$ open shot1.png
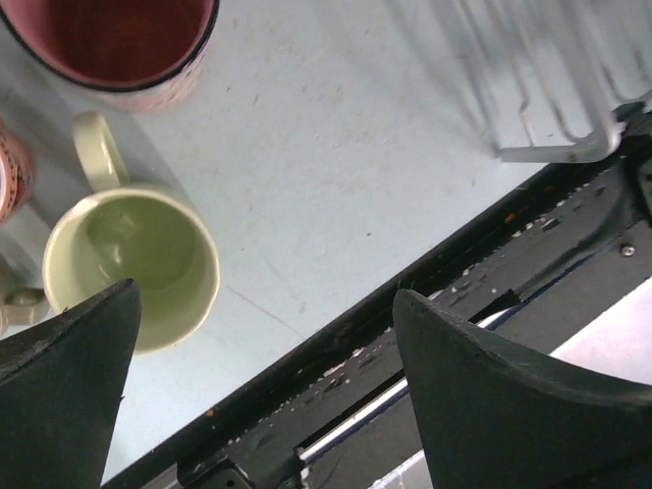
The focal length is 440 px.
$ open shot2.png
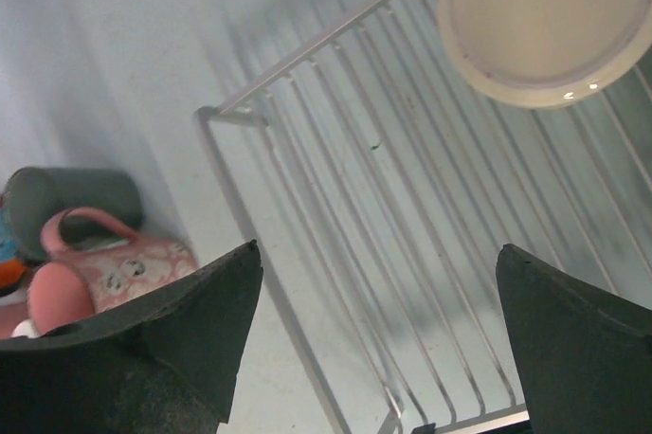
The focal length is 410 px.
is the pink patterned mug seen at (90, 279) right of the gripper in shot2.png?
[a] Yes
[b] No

b

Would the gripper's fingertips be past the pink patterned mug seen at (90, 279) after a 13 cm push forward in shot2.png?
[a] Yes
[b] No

a

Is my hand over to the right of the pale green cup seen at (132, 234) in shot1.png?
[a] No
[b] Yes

b

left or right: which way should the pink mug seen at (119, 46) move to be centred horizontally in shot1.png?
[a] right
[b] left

a

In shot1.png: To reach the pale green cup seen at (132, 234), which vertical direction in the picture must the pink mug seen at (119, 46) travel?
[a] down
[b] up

a

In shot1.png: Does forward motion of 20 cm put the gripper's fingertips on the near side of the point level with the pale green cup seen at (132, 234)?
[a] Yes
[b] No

b

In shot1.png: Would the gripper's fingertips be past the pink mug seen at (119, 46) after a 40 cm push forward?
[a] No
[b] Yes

b

